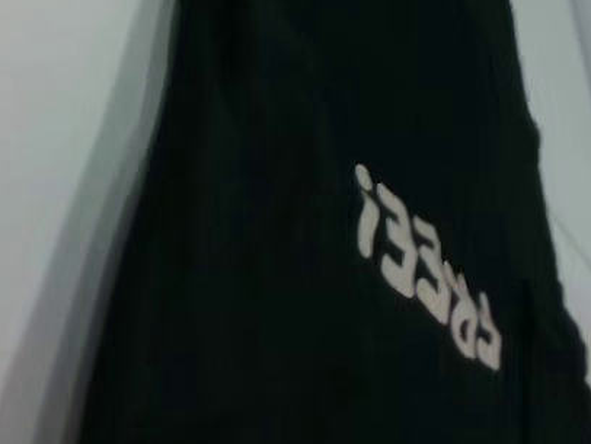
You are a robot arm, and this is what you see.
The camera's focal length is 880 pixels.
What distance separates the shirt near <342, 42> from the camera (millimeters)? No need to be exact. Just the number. 435
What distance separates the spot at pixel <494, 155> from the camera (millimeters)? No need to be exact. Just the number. 632
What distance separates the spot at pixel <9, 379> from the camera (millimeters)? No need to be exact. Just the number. 198
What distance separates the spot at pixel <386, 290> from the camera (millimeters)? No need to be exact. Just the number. 398
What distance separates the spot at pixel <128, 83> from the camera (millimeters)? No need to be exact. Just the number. 270
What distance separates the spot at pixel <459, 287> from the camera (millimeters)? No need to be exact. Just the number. 489
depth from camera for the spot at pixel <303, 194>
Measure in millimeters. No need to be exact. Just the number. 342
